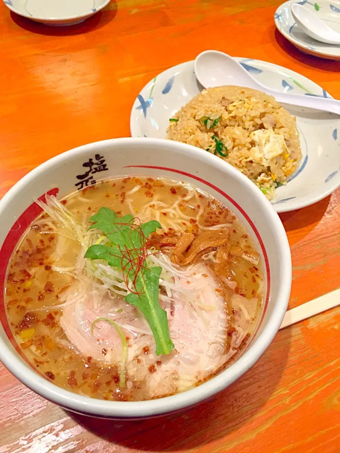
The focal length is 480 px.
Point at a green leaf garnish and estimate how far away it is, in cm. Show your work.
Pixel: (133, 268)
Endpoints: (106, 207), (170, 352)
Apparent size = √((170 − 106)² + (352 − 207)²) = 158 px
Actual size ≈ 10.6 cm
Distance = focal length × actual size / apparent size = 480 × 10.6 / 158 = 32.2 cm
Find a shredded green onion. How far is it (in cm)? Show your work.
Pixel: (123, 344)
Endpoints: (106, 317), (124, 386)
Apparent size = √((124 − 106)² + (386 − 317)²) = 71 px
Actual size ≈ 4.6 cm
Distance = focal length × actual size / apparent size = 480 × 4.6 / 71 = 31.1 cm
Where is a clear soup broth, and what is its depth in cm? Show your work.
Pixel: (134, 288)
Endpoints: (7, 305), (260, 273)
Apparent size = √((260 − 7)² + (305 − 273)²) = 255 px
Actual size ≈ 17.7 cm
Distance = focal length × actual size / apparent size = 480 × 17.7 / 255 = 33.3 cm
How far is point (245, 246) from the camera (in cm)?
35.2
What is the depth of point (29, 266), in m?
0.34
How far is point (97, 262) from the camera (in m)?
0.33
